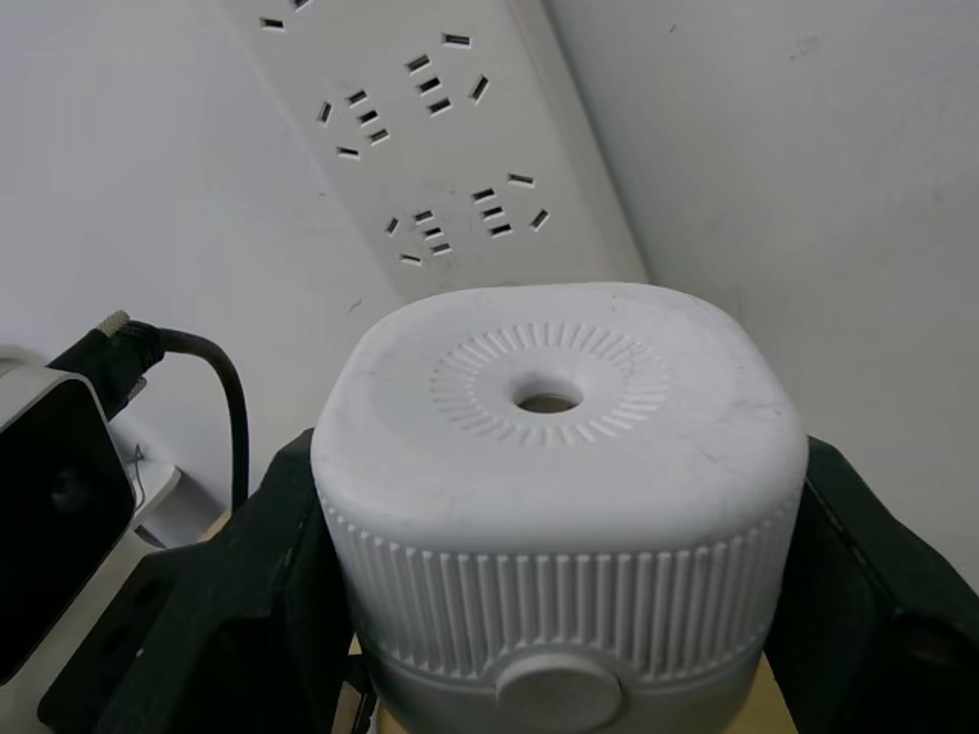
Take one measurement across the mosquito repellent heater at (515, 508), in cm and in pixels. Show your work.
Physical size ≈ 5.0 cm
Edges: (323, 508), (796, 508)
Size in pixels = 796 − 323 = 473 px
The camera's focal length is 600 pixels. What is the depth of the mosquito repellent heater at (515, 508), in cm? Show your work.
Distance from the camera = focal length × physical size ÷ size in pixels = 600 × 5.0 ÷ 473 = 6.3 cm
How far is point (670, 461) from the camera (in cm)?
6.1
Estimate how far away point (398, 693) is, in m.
0.071
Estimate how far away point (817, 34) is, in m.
0.142
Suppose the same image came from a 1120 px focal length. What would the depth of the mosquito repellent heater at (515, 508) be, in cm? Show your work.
Distance from the camera = focal length × physical size ÷ size in pixels = 1120 × 5.0 ÷ 473 = 11.8 cm
